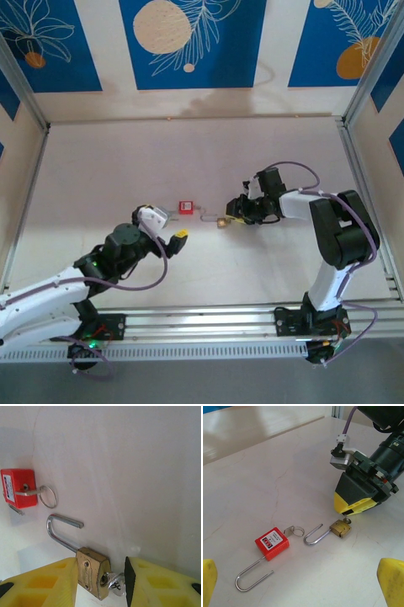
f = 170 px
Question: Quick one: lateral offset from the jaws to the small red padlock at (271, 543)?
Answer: Left by 38 millimeters

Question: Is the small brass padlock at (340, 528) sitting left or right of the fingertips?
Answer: Right

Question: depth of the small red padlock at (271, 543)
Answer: Roughly 270 millimeters

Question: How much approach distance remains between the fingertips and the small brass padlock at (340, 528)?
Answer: Roughly 178 millimeters

